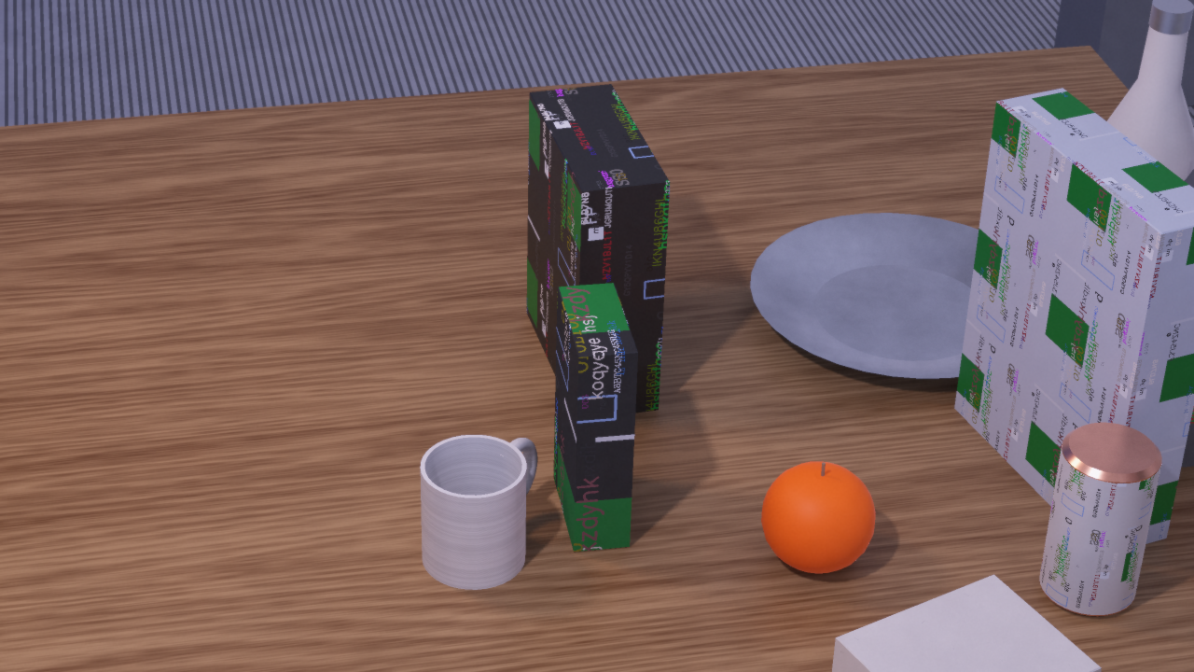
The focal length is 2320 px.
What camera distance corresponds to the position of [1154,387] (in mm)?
1571

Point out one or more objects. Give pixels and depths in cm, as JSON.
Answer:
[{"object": "box", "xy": [594, 415], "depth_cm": 156.9}]

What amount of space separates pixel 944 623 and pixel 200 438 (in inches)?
22.75

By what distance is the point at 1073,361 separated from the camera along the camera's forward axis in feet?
5.323

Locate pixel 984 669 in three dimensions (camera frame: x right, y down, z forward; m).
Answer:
(0.247, 0.212, 1.476)

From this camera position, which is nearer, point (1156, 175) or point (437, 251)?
point (1156, 175)

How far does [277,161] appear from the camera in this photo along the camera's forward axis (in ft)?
6.845

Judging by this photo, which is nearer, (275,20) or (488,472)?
(488,472)

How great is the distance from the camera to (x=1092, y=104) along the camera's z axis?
2223 millimetres

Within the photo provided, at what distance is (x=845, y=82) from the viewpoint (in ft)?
7.371

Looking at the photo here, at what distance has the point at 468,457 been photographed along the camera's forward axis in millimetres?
1618

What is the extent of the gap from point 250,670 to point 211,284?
480 mm

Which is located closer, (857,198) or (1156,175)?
(1156,175)

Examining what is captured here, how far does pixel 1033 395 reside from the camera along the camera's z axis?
168.1cm

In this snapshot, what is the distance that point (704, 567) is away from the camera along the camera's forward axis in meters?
1.621

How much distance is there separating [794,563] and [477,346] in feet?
1.216

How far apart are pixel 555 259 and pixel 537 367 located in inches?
4.14

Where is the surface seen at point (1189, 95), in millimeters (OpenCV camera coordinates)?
(917, -371, 3589)
